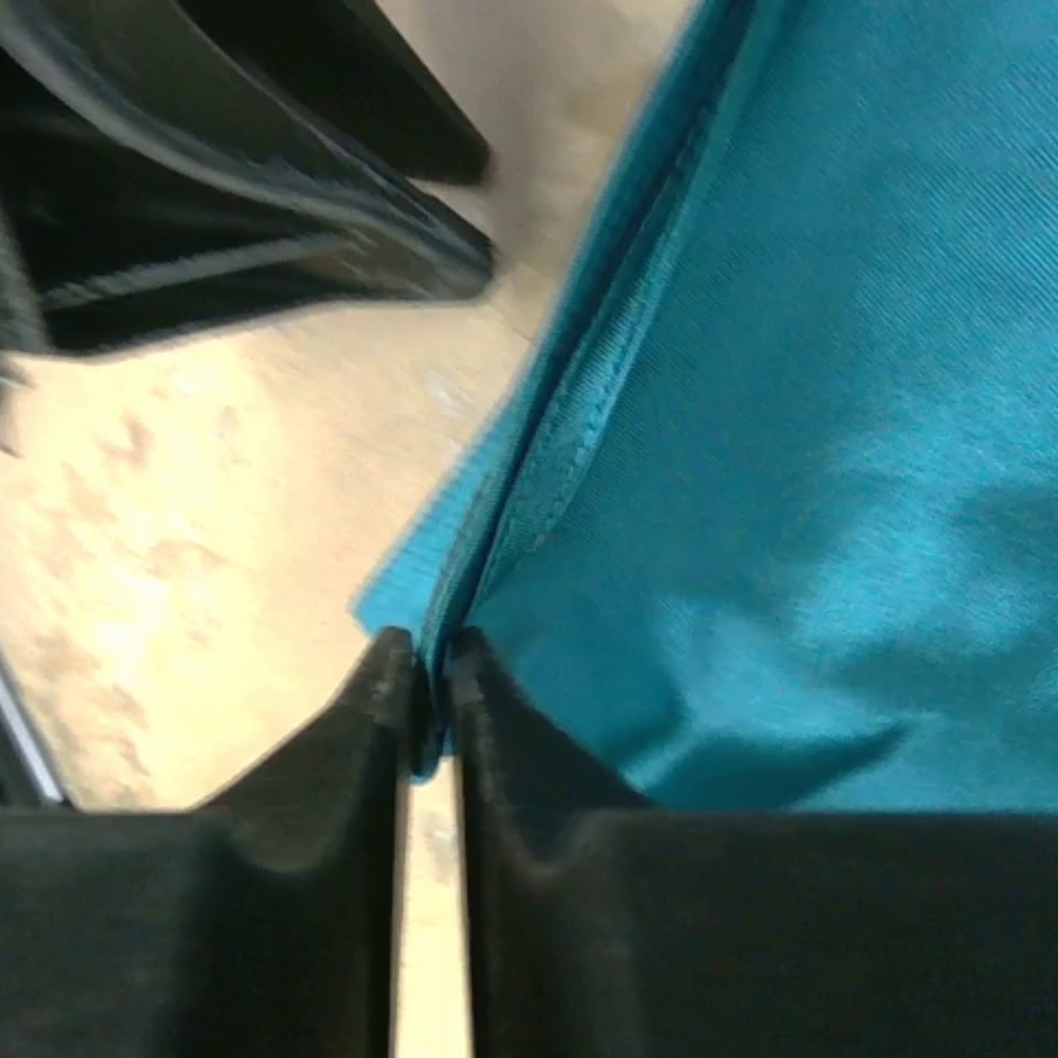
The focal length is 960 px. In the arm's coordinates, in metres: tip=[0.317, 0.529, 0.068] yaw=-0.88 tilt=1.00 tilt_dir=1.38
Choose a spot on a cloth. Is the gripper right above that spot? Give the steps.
Cloth: pixel (887, 534)
Spot straight below the gripper: (596, 595)
Gap right in the image ~ 0.051 m
Gap up in the image ~ 0.018 m
Image right, in the arm's axes = (cos(yaw), sin(yaw)) = (cos(-0.88), sin(-0.88)) = (0.637, -0.771)
Image up, in the arm's axes = (-sin(yaw), cos(yaw)) = (0.771, 0.637)
Move = gap right * image right + gap up * image up = 0.051 * (0.637, -0.771) + 0.018 * (0.771, 0.637) = (0.046, -0.028) m
New position = tip + move = (0.317, 0.529) + (0.046, -0.028) = (0.363, 0.501) m
Length of the move = sqrt(0.046**2 + (-0.028)**2) = 0.054 m
Lined up (within 0.02 m)? 0.054 >= 0.02, so no
